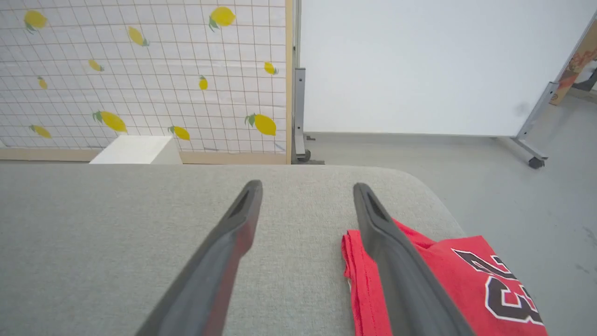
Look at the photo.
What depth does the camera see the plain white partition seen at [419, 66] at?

931 mm from the camera.

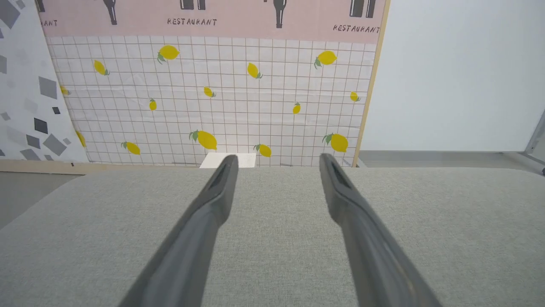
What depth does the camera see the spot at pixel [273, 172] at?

414 mm from the camera.

